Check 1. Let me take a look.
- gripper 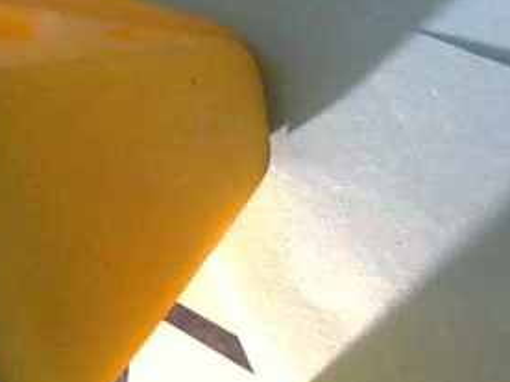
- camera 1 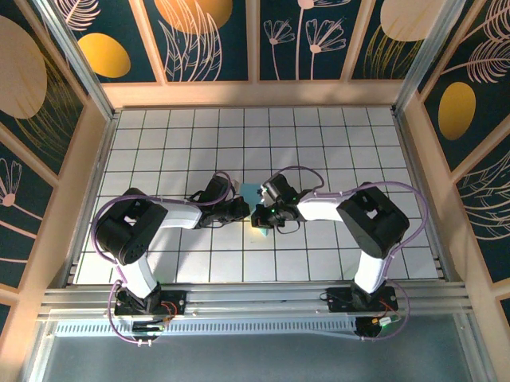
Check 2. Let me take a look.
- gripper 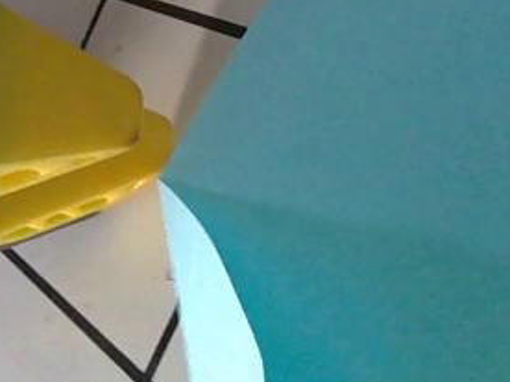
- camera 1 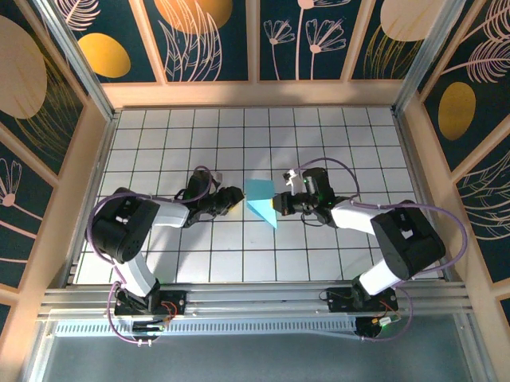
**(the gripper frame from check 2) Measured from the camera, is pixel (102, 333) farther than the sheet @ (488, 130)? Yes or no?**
Yes

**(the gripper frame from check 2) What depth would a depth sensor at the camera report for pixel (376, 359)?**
13.8 centimeters

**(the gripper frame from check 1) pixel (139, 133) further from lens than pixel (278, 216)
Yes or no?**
No

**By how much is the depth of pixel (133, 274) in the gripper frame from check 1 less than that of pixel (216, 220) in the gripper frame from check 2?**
10.1 centimeters

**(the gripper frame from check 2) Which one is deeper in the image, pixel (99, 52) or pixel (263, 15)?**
Pixel (99, 52)

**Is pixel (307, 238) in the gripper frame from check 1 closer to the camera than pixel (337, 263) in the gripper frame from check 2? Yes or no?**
Yes

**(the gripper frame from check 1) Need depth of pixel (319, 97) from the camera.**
7.7 centimeters

